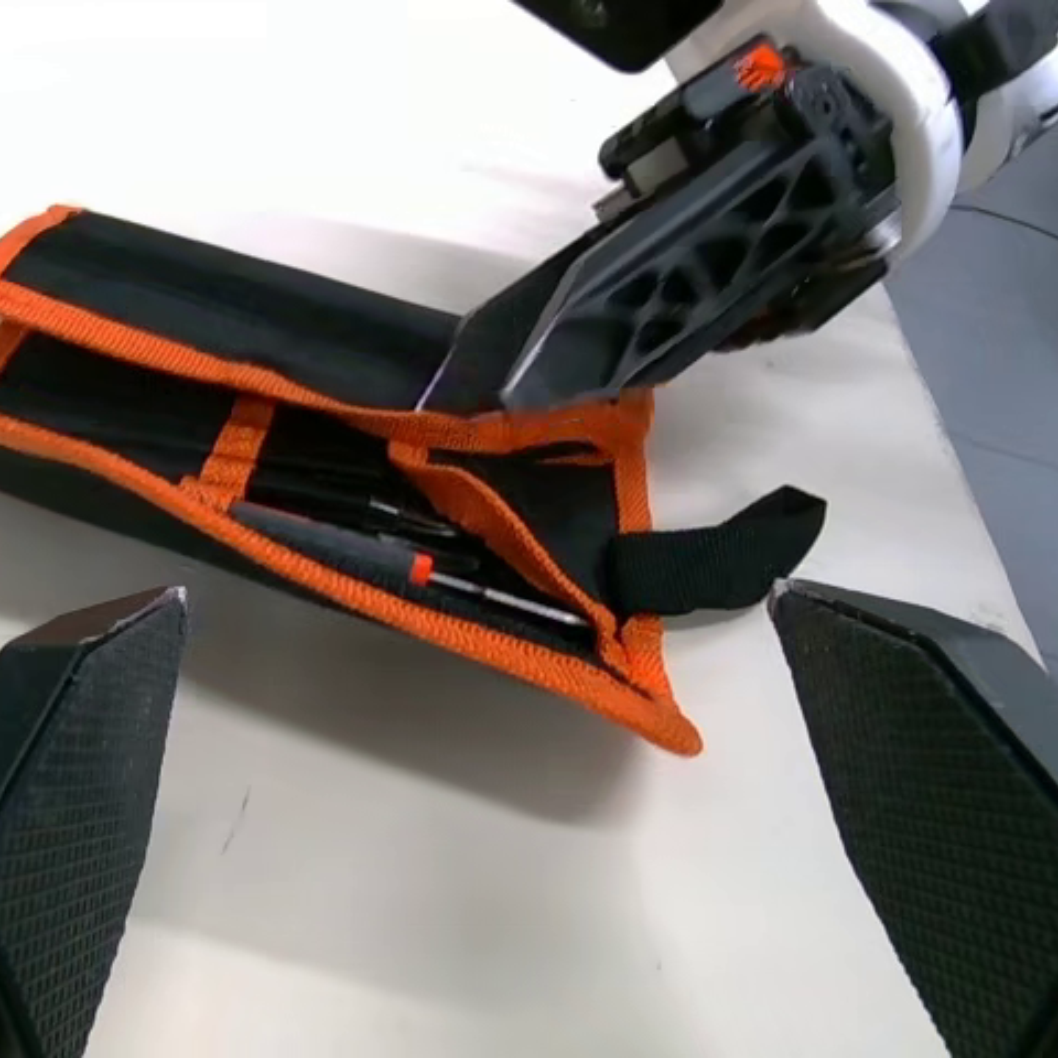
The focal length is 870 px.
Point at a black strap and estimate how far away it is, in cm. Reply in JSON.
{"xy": [724, 567], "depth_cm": 18.8}
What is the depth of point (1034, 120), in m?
0.180
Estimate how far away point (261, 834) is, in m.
0.145
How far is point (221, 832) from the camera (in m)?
0.144
